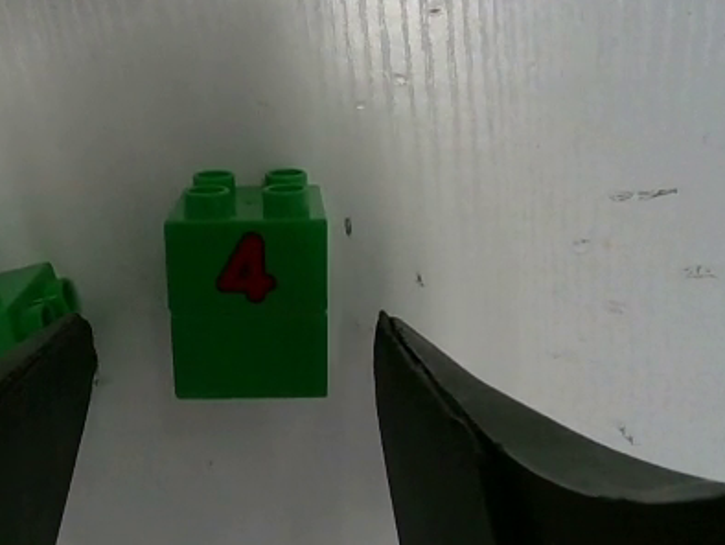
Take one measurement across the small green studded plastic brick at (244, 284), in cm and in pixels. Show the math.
Real span ≈ 3.1 cm
Edge pixels: (168, 285), (326, 283)
Span in pixels = √((326 − 168)² + (285 − 283)²) = 158 px
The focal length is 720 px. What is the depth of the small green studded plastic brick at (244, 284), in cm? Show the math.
Depth = focal length × real span / span in pixels = 720 × 3.1 / 158 = 14.1 cm
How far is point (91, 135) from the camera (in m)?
0.165
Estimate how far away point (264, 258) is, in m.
0.140
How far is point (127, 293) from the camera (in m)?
0.177
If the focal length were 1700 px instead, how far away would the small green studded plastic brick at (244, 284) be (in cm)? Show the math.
Depth = focal length × real span / span in pixels = 1700 × 3.1 / 158 = 33.4 cm
